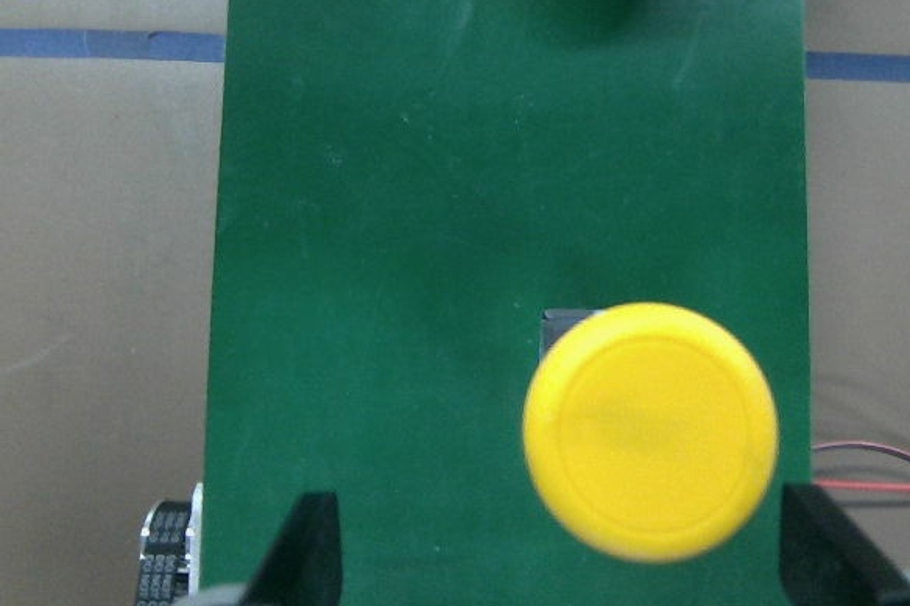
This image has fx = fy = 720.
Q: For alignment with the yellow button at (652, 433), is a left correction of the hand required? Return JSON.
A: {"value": false}
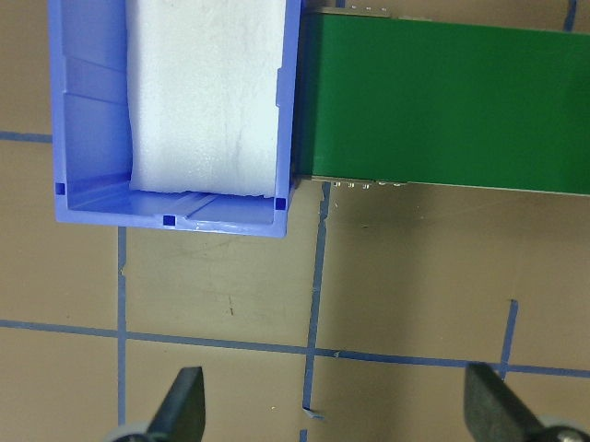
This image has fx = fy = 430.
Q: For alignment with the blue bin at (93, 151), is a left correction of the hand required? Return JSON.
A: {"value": true}
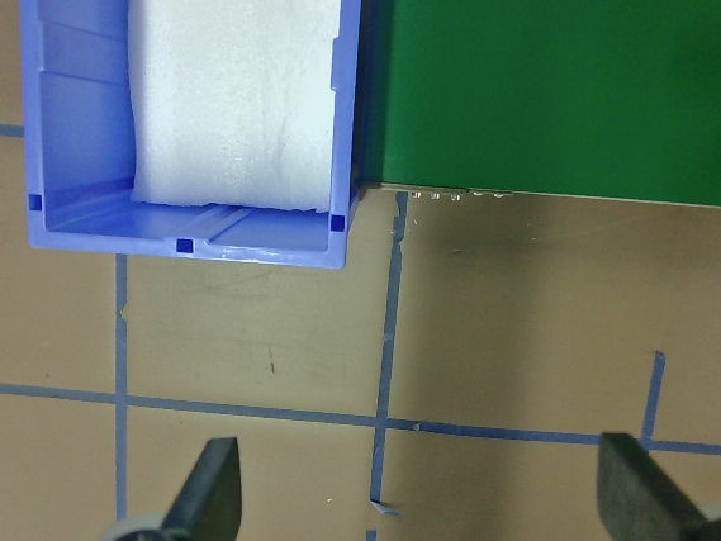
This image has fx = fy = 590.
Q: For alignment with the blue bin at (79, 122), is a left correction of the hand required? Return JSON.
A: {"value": true}
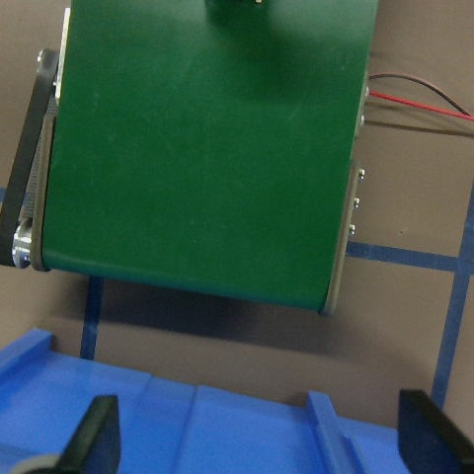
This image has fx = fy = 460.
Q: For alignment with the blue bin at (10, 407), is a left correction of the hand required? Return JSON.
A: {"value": true}
